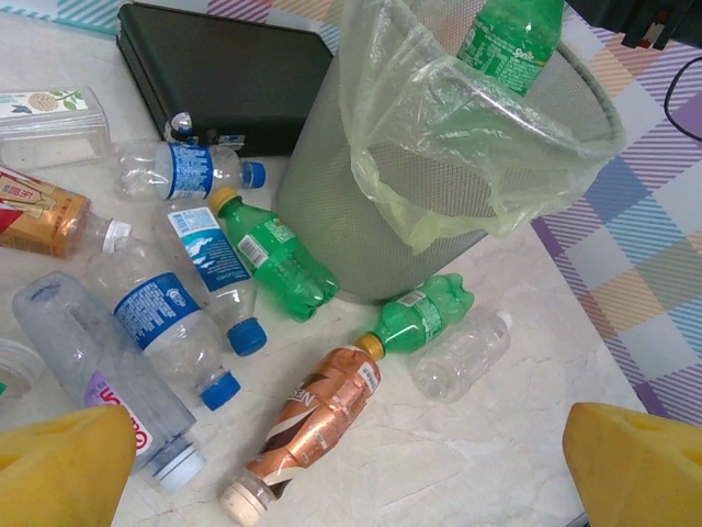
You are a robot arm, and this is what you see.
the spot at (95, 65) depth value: 51.1 centimetres
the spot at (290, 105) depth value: 53.5 centimetres
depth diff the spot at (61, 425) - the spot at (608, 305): -68.9 centimetres
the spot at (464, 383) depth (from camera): 46.7 centimetres
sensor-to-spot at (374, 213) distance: 37.7 centimetres
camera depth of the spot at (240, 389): 38.6 centimetres
